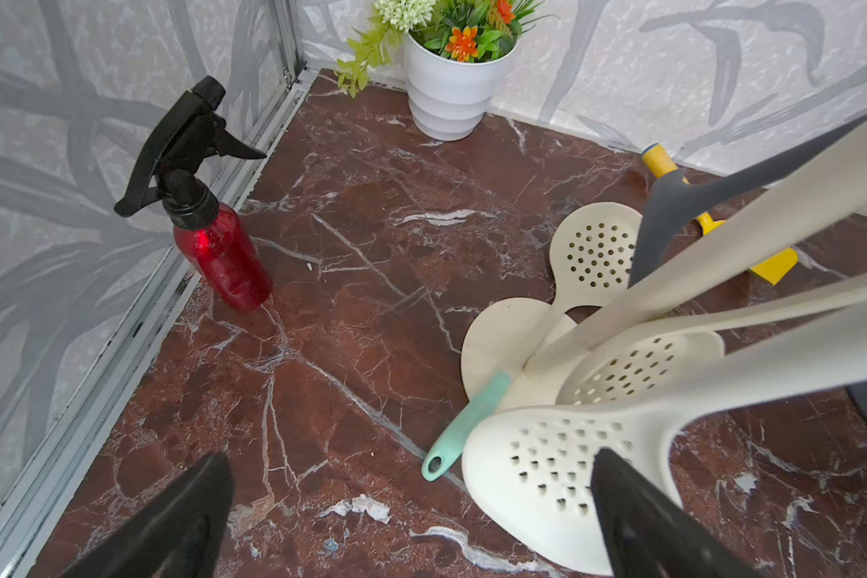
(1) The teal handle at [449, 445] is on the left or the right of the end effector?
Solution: Right
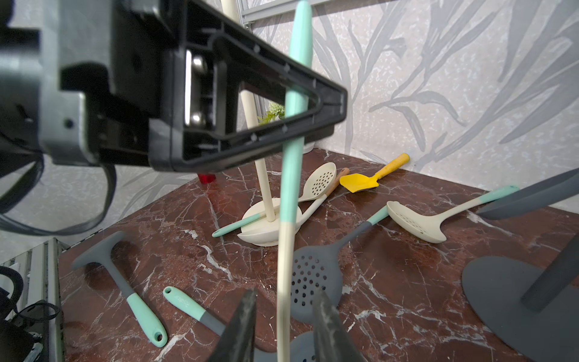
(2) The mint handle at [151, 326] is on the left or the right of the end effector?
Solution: Left
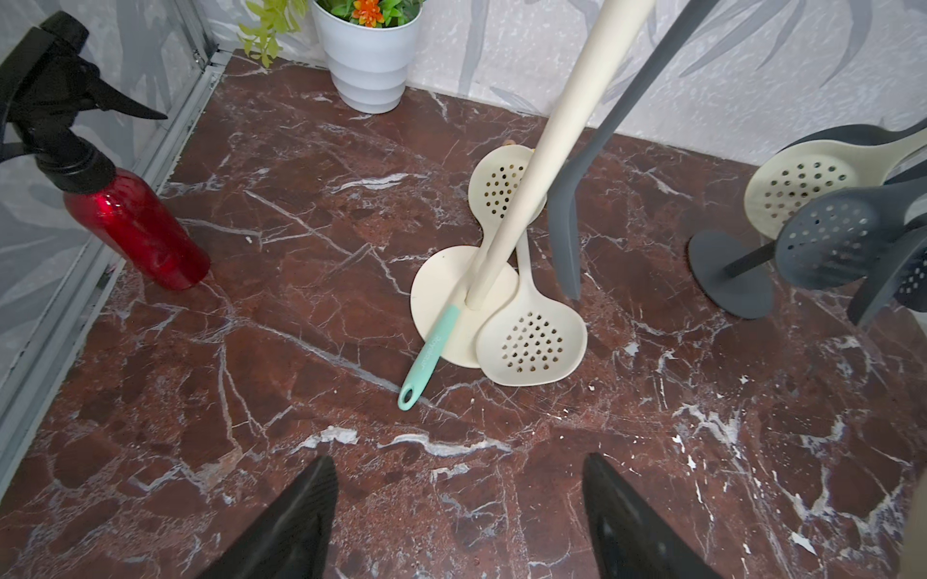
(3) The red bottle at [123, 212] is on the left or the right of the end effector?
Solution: Left
